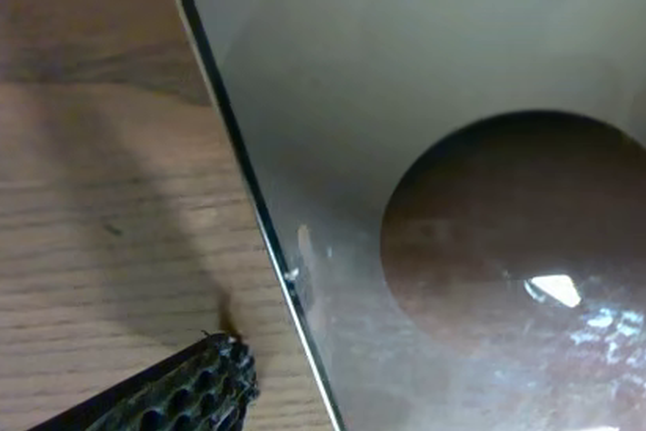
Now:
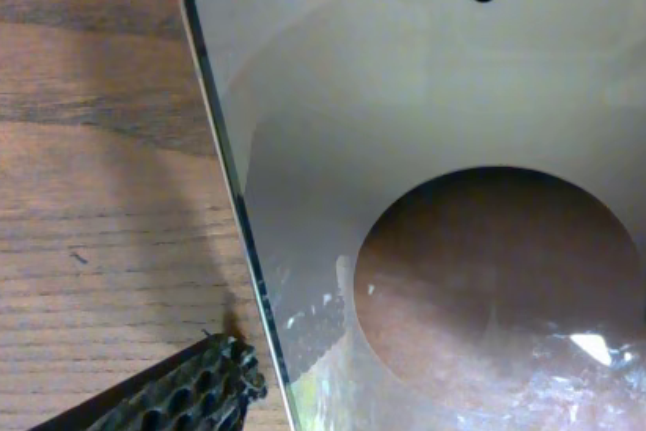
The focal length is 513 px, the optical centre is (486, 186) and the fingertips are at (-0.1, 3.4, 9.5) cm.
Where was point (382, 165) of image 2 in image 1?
[399, 121]
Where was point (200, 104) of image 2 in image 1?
[197, 70]
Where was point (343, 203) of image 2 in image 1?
[364, 166]
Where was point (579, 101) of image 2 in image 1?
[611, 34]
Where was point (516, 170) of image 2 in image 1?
[542, 114]
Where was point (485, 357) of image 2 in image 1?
[519, 308]
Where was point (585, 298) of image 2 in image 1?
[620, 240]
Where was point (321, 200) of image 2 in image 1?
[340, 164]
